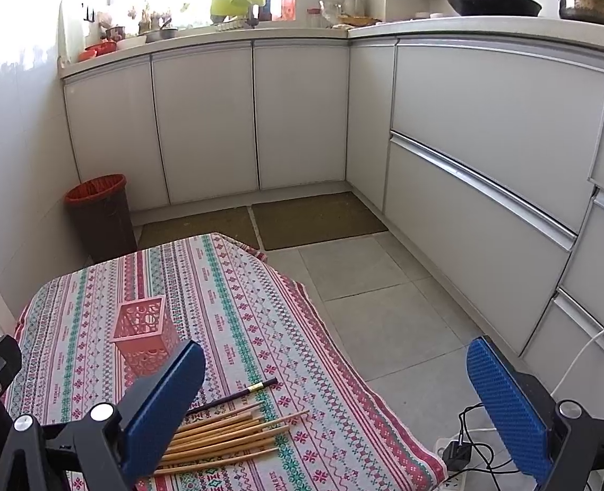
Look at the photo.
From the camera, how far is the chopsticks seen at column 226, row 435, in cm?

34.0cm.

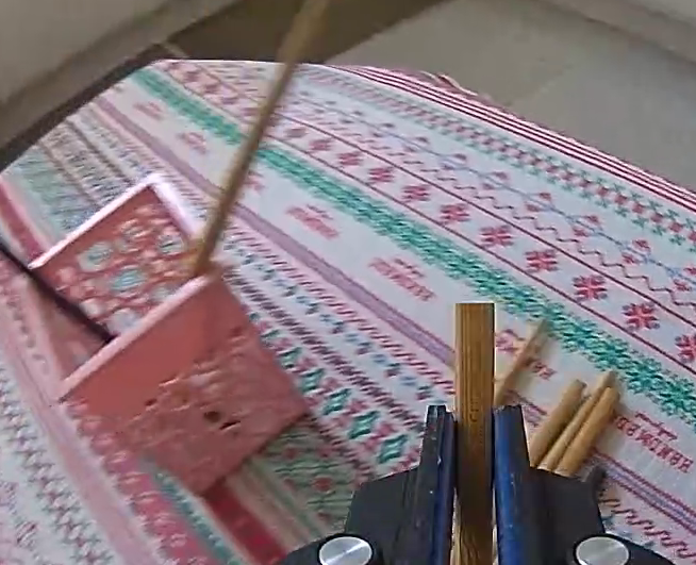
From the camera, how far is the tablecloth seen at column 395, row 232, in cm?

34.9cm.

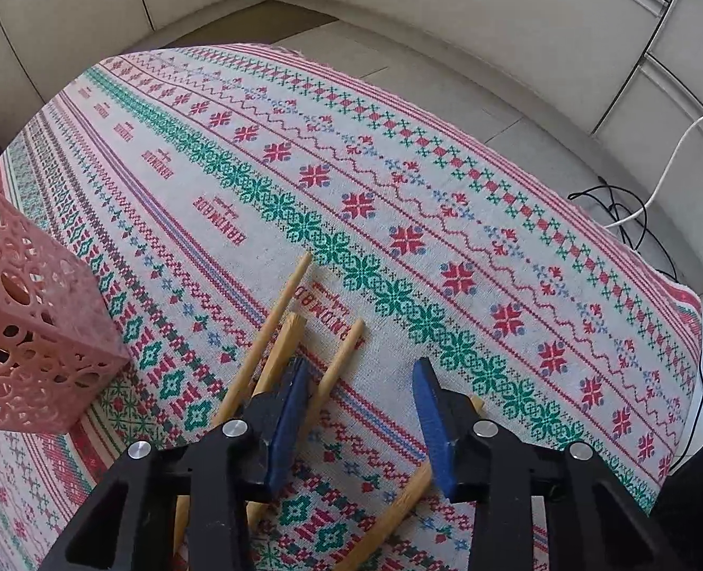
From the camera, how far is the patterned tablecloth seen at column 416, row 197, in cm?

15.3cm.

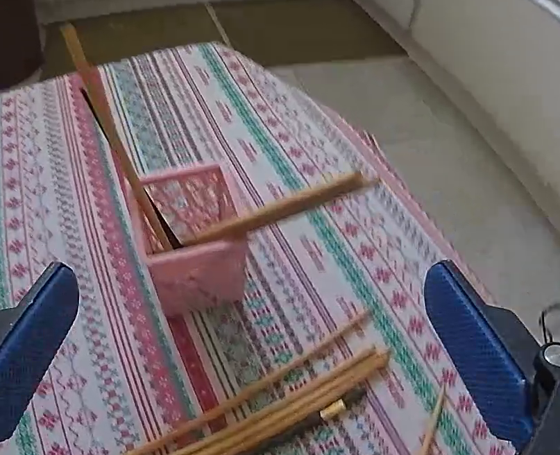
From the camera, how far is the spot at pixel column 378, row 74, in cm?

104.4cm.

